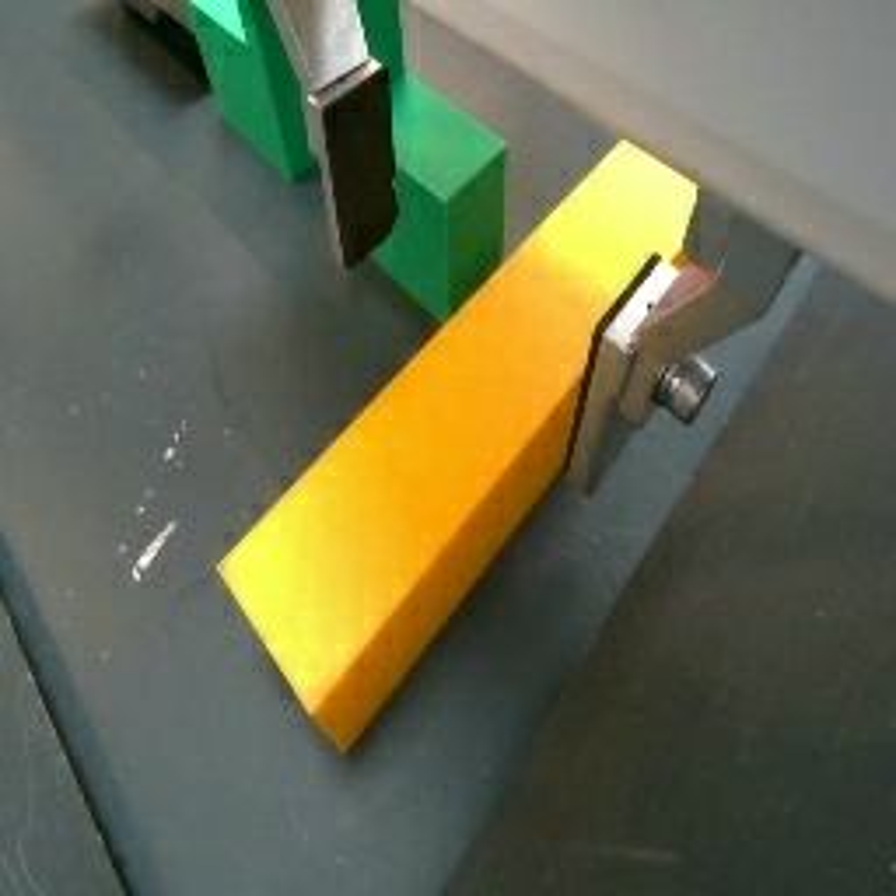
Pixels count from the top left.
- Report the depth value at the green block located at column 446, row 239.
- 180mm.
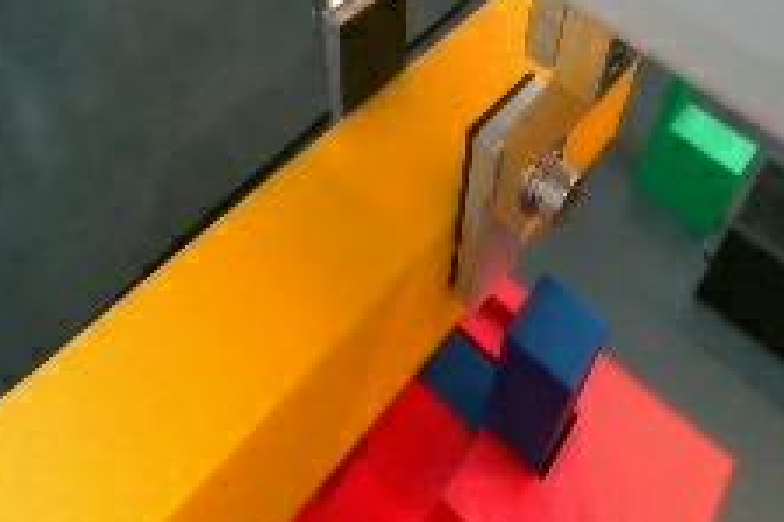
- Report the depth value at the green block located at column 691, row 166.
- 368mm.
